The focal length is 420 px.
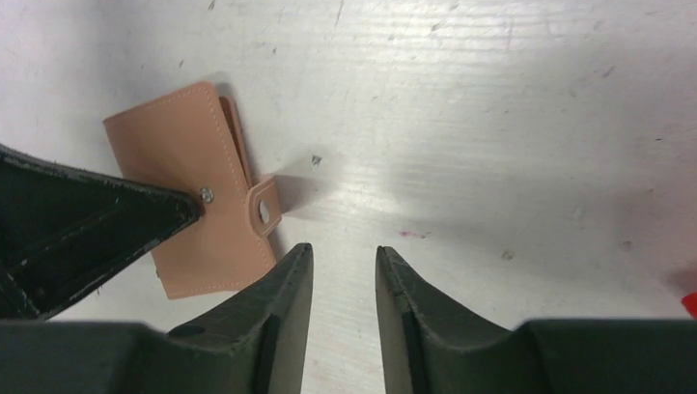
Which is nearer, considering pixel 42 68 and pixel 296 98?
pixel 296 98

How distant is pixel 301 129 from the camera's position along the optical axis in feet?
0.641

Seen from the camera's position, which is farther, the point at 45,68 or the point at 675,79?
the point at 45,68

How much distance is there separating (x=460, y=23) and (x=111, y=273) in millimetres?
177

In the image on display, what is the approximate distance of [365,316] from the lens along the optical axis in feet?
0.690

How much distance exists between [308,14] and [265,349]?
6.01 inches

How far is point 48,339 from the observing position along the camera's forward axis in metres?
0.033

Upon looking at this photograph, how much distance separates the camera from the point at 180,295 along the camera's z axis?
0.240 meters

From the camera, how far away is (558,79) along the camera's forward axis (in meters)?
0.151

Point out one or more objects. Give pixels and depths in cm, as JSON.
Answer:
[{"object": "holder", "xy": [191, 184], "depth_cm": 21.4}]

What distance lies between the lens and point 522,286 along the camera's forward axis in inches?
6.94

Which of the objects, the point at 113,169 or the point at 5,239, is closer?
the point at 5,239

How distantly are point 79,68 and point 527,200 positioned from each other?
0.247m

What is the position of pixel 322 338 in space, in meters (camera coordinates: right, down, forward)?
(-0.014, 0.076, 0.225)

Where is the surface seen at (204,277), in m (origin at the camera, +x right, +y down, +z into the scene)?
(-0.079, 0.044, 0.230)

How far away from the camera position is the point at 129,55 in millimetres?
222

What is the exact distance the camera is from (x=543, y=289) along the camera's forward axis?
17.3 cm
